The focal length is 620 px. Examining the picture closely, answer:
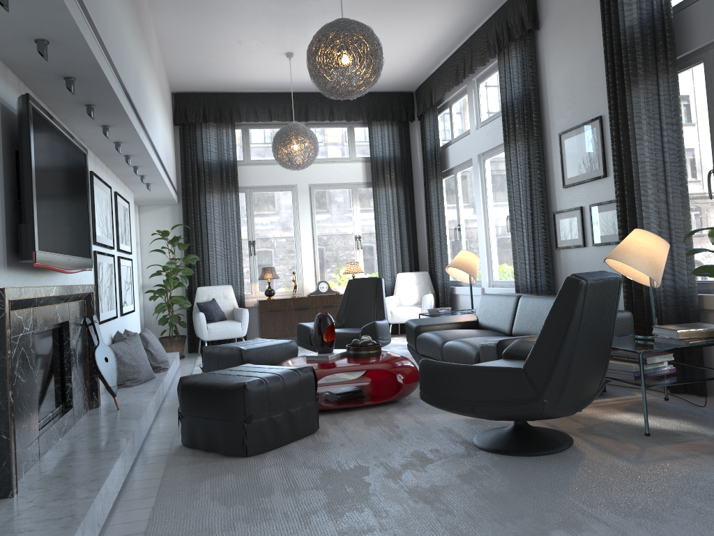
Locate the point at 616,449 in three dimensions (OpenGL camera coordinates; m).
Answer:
(1.18, -0.94, -2.80)

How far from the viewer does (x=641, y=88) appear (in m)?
4.04

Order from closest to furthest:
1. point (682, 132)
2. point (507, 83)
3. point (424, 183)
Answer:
point (682, 132)
point (507, 83)
point (424, 183)

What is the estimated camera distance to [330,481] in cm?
265

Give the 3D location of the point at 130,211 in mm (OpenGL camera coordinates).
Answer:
(-2332, 330, -6367)

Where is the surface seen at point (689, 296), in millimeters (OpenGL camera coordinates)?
(2003, -320, -3725)

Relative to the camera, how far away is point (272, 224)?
815 centimetres

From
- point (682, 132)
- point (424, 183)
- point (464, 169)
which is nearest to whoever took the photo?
point (682, 132)

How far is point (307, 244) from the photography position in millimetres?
8216

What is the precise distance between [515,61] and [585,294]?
12.1 ft

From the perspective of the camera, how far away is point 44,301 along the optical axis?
2862 millimetres

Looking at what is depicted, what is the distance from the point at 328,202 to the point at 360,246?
75 cm

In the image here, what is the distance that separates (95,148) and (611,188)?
12.4 ft

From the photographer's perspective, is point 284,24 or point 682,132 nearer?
point 682,132

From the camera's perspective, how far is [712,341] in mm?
3148

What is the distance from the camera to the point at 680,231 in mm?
3795

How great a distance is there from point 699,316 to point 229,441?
2.81 m

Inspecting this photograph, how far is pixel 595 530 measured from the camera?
1.99m

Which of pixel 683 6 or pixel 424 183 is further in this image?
pixel 424 183

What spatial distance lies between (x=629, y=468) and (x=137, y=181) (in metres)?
4.94

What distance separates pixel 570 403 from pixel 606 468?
0.30 meters

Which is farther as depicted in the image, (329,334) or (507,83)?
(507,83)

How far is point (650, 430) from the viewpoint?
3.08 metres
